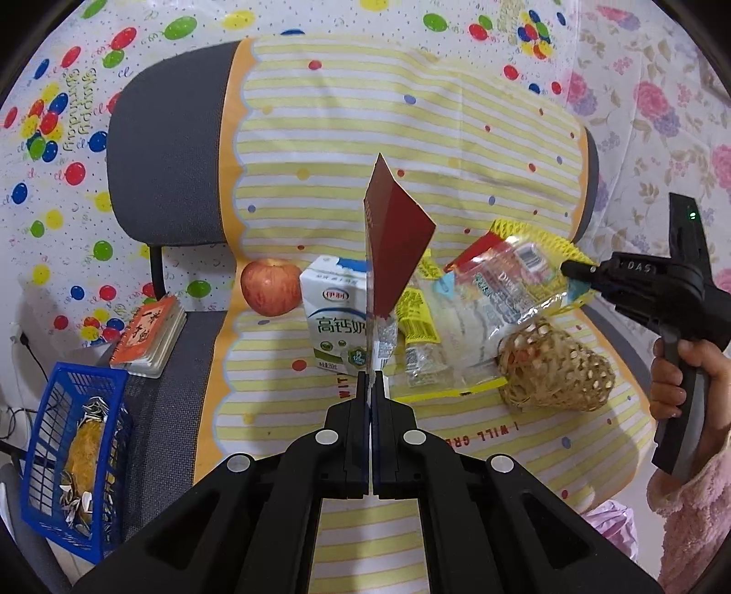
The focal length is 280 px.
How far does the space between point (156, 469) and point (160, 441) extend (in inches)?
1.13

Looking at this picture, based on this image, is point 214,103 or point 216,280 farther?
point 216,280

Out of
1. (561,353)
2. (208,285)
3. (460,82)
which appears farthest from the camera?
(208,285)

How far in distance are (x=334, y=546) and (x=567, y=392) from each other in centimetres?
24.2

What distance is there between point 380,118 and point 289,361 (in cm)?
28.7

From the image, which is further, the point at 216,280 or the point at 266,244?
the point at 216,280

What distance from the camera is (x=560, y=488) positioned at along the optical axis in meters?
0.183

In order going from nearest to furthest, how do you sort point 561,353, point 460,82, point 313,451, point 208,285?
point 313,451 < point 561,353 < point 460,82 < point 208,285

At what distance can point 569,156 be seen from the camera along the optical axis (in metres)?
0.343

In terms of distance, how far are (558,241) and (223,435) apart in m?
0.464

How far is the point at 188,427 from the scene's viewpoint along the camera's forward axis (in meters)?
0.206

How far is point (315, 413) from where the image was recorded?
24.0 cm

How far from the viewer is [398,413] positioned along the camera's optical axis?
93 mm

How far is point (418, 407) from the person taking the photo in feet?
0.803

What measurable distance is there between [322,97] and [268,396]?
0.321m

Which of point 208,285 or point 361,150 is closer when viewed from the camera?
point 361,150

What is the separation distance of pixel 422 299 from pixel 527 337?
115 millimetres

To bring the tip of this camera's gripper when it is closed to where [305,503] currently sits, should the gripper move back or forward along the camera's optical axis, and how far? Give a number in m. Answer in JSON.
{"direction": "back", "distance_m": 0.078}

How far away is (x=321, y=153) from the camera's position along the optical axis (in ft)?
0.900

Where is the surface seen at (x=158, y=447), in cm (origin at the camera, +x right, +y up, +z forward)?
(-19.1, -12.5, 18.2)

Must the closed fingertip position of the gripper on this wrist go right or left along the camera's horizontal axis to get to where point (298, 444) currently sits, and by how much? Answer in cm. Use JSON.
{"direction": "left", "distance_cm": 2.0}

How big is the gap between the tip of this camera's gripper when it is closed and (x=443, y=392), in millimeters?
137

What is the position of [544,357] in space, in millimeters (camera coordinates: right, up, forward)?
(156, -41, 212)

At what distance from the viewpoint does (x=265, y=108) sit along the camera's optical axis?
9.41 inches

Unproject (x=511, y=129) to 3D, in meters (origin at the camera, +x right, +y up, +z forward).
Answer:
(0.210, 0.266, 0.311)

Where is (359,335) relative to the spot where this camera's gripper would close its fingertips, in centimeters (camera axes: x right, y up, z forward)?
(-0.7, 1.4, 11.2)

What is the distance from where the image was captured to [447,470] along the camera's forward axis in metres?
0.063
